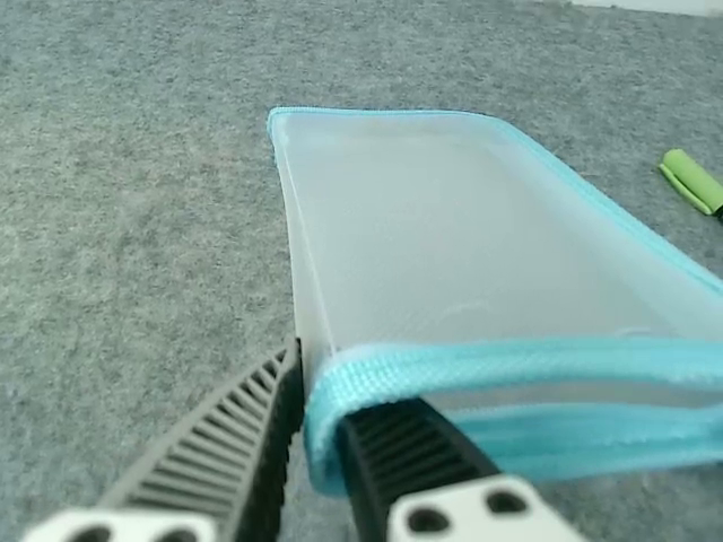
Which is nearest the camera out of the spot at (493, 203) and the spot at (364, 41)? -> spot at (493, 203)
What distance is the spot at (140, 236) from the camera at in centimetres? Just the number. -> 25.9
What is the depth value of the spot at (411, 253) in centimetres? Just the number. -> 22.4
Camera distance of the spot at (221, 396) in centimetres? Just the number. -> 10.4
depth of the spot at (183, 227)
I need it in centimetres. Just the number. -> 26.3
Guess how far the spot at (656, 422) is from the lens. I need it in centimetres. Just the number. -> 14.5
